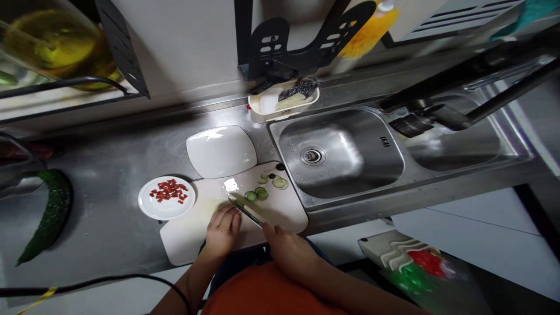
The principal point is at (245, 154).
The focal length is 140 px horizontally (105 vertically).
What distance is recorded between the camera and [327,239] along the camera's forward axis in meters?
1.22

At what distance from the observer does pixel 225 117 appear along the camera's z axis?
428 millimetres

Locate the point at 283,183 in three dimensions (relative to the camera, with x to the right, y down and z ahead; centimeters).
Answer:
(10.5, 10.6, 38.8)

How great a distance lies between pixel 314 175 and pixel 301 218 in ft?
0.93

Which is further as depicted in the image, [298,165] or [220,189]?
[298,165]

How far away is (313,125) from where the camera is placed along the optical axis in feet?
1.90

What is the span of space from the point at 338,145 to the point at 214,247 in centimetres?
63.6

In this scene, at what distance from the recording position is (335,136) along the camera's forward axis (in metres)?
0.61

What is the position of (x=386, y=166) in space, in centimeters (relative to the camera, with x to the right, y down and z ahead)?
(49.2, 5.7, 48.8)

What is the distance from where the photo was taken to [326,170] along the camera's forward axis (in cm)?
60.2

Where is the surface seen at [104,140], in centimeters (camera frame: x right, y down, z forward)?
(-41.9, -5.5, 41.1)

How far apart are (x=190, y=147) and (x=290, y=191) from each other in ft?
1.06

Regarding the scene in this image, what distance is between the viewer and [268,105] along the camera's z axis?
369mm

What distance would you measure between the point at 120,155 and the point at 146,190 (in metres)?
0.17

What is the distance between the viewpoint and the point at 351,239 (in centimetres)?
124.2

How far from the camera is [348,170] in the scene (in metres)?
0.59

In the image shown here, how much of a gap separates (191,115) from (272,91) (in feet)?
0.80

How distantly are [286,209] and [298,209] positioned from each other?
33mm

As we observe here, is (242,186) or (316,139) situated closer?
(242,186)

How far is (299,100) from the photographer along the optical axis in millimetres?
347

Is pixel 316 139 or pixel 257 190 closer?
pixel 257 190
